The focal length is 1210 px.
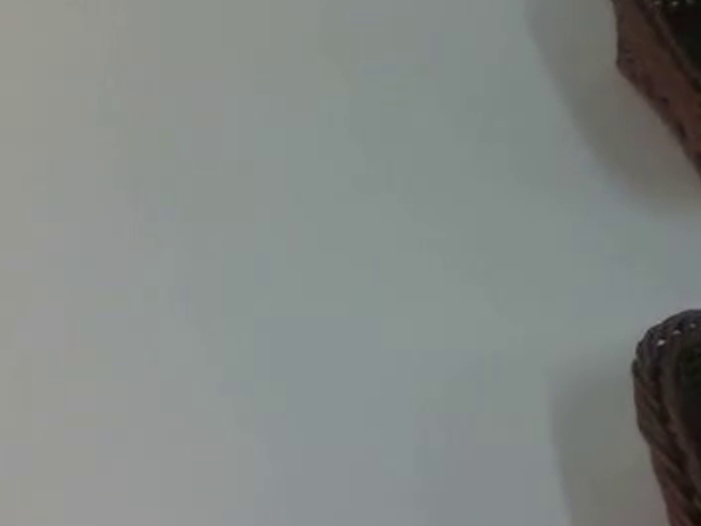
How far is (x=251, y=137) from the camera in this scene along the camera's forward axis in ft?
2.091

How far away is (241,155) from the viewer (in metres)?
0.627

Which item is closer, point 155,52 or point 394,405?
point 394,405

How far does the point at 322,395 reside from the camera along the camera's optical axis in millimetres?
520

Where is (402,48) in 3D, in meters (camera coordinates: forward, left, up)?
(0.697, -0.030, 0.122)

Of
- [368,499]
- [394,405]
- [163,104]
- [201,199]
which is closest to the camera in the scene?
[368,499]

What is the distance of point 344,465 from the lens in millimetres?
496

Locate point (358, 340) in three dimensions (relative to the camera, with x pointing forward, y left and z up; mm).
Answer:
(543, -3, -35)

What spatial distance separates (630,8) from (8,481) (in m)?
0.371

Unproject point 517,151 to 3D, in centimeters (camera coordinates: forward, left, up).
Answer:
(63.8, -8.8, 5.9)

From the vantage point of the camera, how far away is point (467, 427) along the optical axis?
1.674ft

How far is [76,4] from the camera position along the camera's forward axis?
2.338 ft

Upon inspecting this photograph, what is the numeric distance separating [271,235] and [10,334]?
12.7 centimetres

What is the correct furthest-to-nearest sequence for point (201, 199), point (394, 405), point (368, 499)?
point (201, 199), point (394, 405), point (368, 499)

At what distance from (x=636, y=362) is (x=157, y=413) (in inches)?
7.79

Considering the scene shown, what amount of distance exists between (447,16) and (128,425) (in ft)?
1.105

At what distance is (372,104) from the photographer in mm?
661

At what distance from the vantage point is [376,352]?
0.539m

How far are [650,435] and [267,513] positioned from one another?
0.152 metres

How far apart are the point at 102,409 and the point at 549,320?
0.663ft

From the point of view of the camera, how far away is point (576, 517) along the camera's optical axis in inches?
18.94

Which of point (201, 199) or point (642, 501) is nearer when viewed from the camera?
point (642, 501)

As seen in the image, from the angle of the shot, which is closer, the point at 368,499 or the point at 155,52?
the point at 368,499
